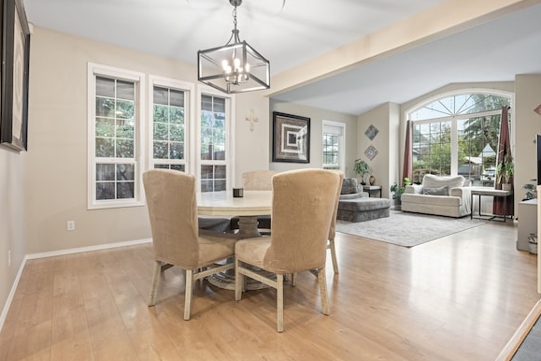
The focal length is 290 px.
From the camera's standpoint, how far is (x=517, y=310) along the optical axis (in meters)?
1.92

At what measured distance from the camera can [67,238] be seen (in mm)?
3403

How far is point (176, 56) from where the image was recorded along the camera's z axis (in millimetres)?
4031

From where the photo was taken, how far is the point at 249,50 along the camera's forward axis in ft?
7.26

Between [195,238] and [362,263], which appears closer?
[195,238]

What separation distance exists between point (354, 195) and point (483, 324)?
432 cm

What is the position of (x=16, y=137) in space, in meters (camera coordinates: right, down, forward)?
(-1.97, -0.33, 2.29)

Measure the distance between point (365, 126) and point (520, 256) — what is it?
5322 mm

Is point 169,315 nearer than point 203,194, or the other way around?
point 169,315

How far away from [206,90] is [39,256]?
9.73 feet

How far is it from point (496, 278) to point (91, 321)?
3.25 metres

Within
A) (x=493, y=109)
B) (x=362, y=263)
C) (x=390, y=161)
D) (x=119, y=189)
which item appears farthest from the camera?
(x=390, y=161)

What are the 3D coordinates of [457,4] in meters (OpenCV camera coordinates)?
(1.76, -1.65, 2.61)

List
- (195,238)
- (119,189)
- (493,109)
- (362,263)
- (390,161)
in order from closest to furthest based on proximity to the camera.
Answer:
(195,238), (362,263), (119,189), (493,109), (390,161)

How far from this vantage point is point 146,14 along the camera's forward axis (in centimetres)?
304

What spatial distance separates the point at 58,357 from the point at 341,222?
462 cm

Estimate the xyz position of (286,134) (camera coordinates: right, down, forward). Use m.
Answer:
(0.36, -1.03, 6.34)

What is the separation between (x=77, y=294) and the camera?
229cm

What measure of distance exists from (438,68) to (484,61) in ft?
2.40

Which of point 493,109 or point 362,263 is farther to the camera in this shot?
point 493,109

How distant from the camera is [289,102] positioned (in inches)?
254

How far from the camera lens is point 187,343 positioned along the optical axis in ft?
5.26

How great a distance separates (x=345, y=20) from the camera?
3085 mm
